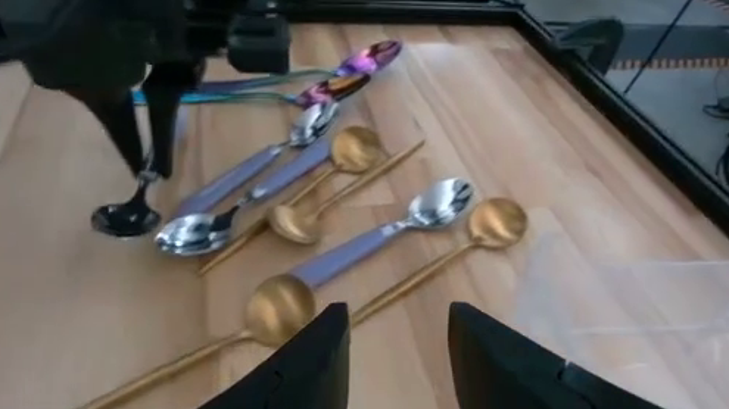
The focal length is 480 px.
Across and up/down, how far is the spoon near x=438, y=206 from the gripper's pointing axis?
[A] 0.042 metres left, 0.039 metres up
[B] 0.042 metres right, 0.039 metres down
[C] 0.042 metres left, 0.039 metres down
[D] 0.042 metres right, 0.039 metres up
B
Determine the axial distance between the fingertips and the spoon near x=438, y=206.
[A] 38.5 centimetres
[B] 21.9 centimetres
B
